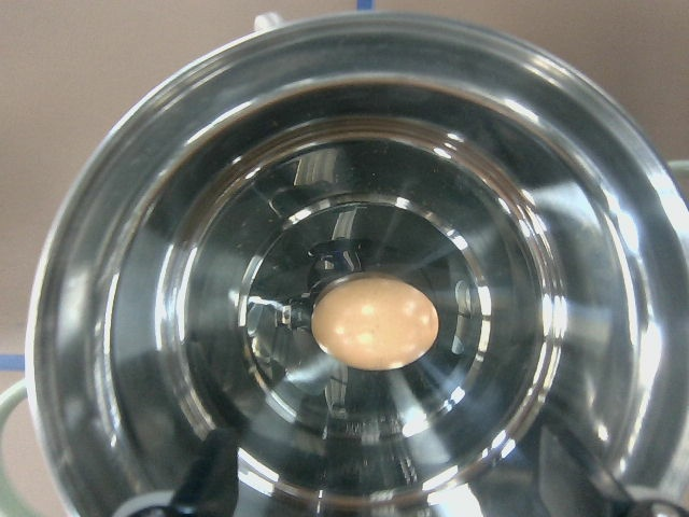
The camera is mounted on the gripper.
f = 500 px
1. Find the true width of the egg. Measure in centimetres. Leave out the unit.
6.0
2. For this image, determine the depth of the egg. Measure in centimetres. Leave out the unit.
22.4
